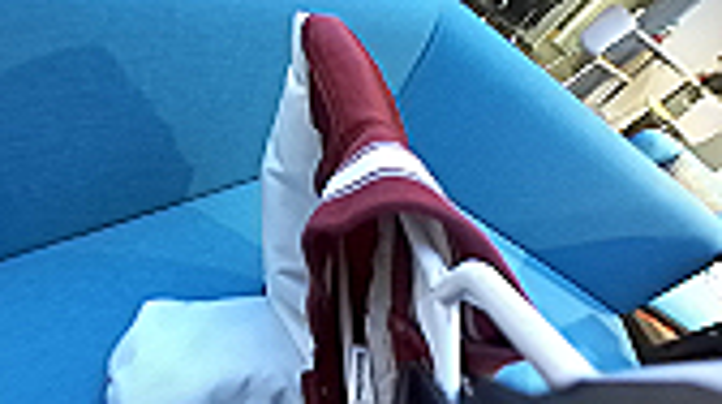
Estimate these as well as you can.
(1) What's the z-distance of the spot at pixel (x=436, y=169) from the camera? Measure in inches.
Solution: 37.8 in
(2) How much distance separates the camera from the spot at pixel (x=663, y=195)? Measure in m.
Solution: 0.865 m
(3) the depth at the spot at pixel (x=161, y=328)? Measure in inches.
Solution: 15.1 in
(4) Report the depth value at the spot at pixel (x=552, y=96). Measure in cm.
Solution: 79.6 cm
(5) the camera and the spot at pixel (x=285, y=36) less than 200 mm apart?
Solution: Nope
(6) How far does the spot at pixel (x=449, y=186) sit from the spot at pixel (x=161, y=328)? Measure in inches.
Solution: 29.8 in
